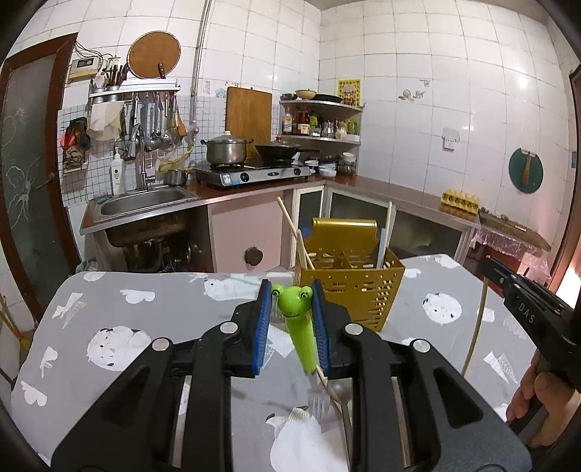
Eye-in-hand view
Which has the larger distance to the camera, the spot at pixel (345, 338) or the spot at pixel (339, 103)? the spot at pixel (339, 103)
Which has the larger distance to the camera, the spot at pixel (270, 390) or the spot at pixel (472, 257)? the spot at pixel (472, 257)
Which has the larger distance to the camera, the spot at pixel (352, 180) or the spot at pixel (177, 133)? the spot at pixel (352, 180)
